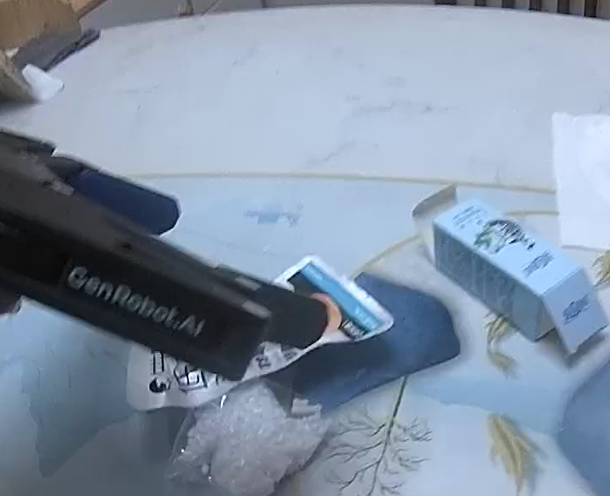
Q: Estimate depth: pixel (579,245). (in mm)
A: about 321 millimeters
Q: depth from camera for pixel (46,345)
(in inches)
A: about 13.0 inches
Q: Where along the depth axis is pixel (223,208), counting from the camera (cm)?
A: about 39.5 centimeters
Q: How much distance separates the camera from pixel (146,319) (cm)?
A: about 14.9 centimeters
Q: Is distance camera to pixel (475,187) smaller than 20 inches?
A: yep
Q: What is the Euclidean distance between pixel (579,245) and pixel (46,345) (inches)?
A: about 11.7 inches
